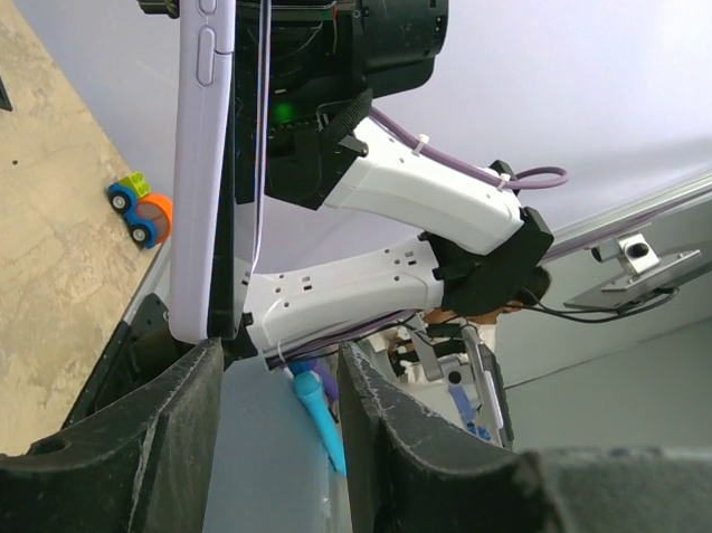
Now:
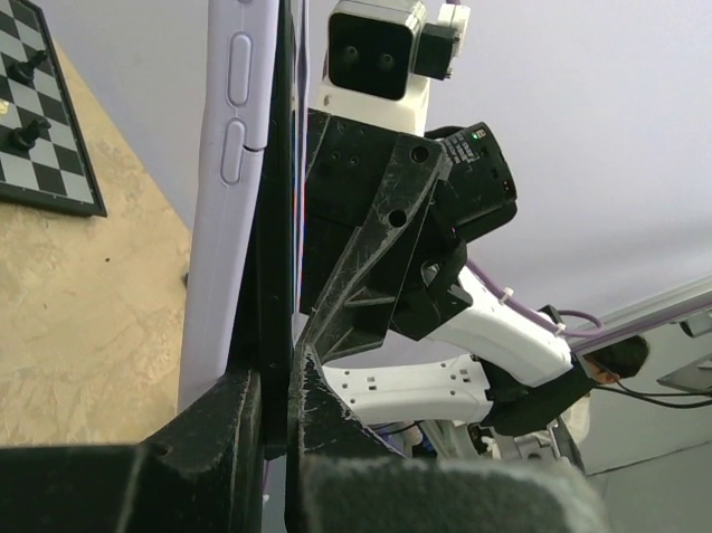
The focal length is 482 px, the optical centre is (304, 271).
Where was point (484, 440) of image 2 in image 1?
[403, 364]
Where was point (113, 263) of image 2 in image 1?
[22, 166]
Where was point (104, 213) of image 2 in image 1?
[8, 107]
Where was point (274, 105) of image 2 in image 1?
moved
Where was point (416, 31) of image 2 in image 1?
moved
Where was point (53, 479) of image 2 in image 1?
on the gripper
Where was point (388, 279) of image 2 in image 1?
moved
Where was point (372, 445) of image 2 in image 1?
on the gripper
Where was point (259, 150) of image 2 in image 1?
moved
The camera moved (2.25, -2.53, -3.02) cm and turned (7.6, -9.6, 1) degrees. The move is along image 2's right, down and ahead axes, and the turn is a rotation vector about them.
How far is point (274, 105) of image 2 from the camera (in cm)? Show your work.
Match in image 1: it moved, so can't triangulate
Depth ≈ 9.4 cm
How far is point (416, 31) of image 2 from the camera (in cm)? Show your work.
Match in image 1: it moved, so can't triangulate
Depth ≈ 21.8 cm
